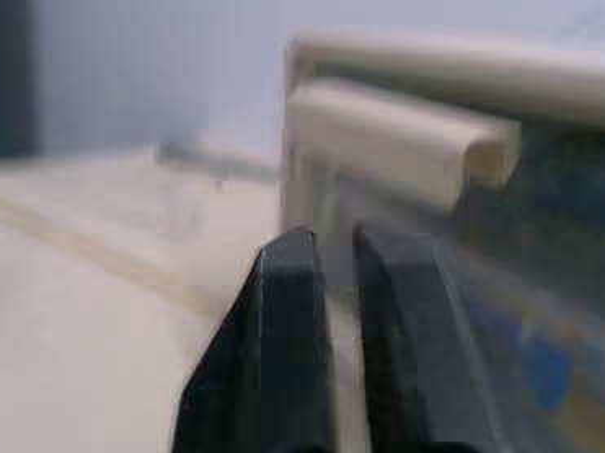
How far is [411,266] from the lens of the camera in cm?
7.8

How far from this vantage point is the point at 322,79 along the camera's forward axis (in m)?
0.38

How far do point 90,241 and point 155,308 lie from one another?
14.5cm

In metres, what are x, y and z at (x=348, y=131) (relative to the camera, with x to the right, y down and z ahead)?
(0.019, -0.041, 0.273)

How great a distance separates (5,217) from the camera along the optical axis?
636 mm

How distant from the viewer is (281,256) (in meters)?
0.08

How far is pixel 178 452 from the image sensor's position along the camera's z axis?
0.207 ft

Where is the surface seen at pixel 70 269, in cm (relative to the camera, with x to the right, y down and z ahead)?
(-18.8, 3.5, 52.6)

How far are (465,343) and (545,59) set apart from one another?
20.0 cm

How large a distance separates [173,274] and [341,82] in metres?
0.24

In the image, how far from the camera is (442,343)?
0.07 m

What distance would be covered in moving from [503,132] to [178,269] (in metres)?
0.35

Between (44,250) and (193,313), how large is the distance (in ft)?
0.61

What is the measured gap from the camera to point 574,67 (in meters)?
0.23

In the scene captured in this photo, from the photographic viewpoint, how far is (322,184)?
0.38 metres

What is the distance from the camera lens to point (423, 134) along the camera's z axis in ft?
0.78

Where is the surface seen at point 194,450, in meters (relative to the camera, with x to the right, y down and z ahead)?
(-0.010, 0.021, 0.062)
